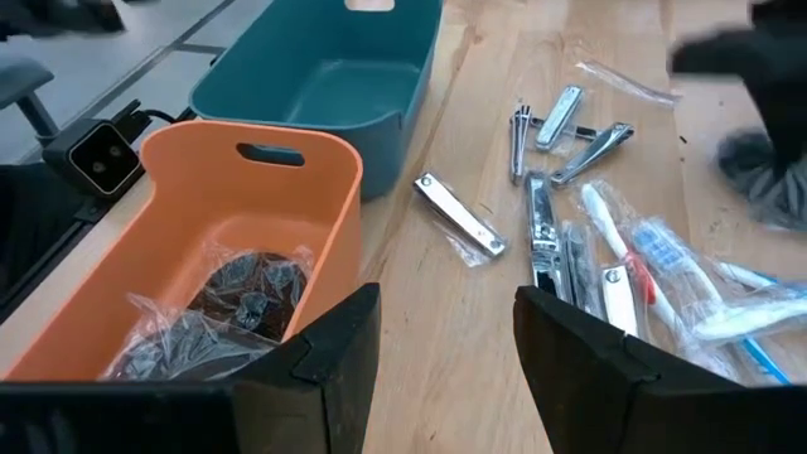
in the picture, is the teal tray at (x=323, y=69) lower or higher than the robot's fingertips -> Higher.
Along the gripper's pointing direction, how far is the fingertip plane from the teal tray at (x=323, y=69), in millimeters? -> ~338 mm.
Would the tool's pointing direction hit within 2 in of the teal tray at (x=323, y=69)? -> Nope.
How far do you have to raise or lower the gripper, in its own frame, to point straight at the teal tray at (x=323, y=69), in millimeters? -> Up: 62 mm.
